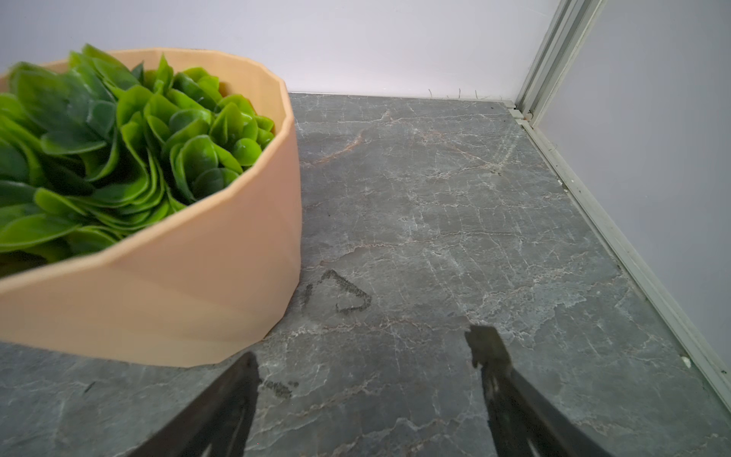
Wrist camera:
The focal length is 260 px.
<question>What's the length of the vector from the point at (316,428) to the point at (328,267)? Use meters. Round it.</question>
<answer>0.09m</answer>
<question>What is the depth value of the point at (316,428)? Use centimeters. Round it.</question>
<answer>14cm</answer>
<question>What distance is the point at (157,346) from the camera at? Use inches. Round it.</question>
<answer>5in</answer>
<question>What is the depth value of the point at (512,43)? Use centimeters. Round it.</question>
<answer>37cm</answer>
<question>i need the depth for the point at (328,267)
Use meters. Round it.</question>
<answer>0.20m</answer>
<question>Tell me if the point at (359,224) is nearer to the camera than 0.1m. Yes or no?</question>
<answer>no</answer>
